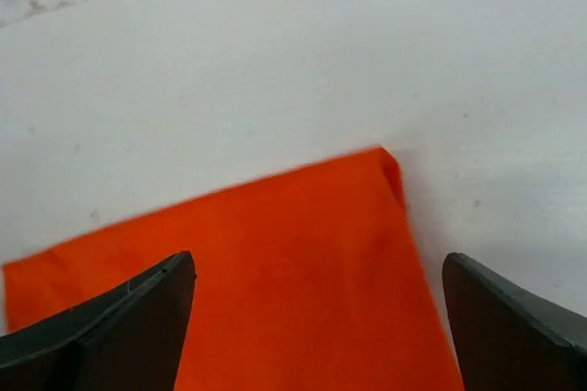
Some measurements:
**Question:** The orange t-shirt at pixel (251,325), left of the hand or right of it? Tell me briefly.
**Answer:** Confirmed: left.

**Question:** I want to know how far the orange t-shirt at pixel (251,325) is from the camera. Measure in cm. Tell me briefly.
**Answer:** 26.5 cm.

